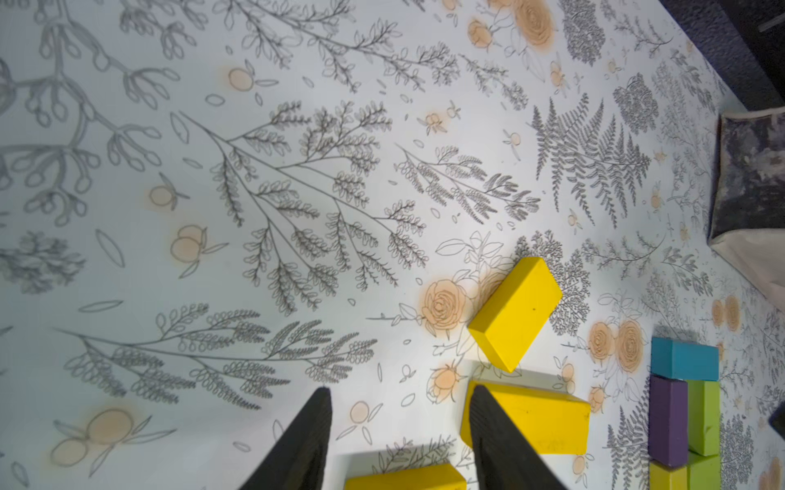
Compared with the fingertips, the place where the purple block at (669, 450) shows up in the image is lower.
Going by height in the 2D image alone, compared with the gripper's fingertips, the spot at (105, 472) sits lower.
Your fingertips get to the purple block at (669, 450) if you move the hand 21.8 cm to the right, 14.9 cm down and 6.3 cm forward.
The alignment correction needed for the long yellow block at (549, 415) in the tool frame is 9.1 cm to the right and 7.2 cm down.
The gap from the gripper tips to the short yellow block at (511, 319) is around 8.8 cm.
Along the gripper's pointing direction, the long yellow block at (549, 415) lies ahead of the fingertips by 4.1 cm.
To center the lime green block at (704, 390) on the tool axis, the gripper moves 28.1 cm to the right and 13.7 cm down.
